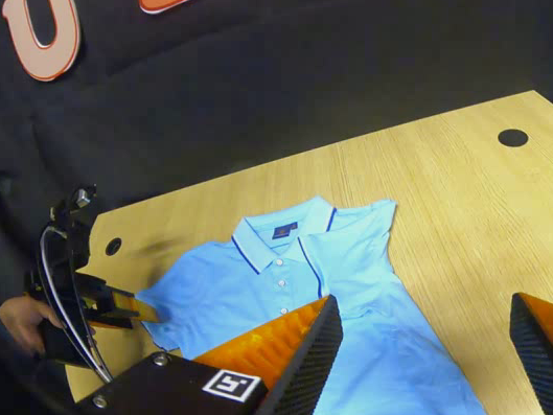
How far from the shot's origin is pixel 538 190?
0.340 metres

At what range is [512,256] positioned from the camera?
302 millimetres

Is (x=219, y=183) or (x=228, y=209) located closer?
(x=228, y=209)

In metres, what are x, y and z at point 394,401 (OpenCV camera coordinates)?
(0.083, 0.213, 0.257)

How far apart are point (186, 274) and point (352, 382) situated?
30.5cm

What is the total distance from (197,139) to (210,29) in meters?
0.236

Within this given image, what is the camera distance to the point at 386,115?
552 mm

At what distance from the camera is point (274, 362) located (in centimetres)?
10.5

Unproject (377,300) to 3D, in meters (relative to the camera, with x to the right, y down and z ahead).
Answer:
(0.101, 0.116, 0.339)

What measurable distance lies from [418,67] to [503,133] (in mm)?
195

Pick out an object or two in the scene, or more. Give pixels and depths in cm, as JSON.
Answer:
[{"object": "shirt", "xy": [374, 390], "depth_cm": 27.5}]

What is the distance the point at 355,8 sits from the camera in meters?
0.380

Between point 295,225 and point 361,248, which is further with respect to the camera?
point 295,225

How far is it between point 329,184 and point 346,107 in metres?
0.153

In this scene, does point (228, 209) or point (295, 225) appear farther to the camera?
point (228, 209)

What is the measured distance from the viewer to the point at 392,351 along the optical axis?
0.295 meters

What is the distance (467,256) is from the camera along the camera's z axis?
0.333m

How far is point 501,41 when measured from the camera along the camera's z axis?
38.6cm
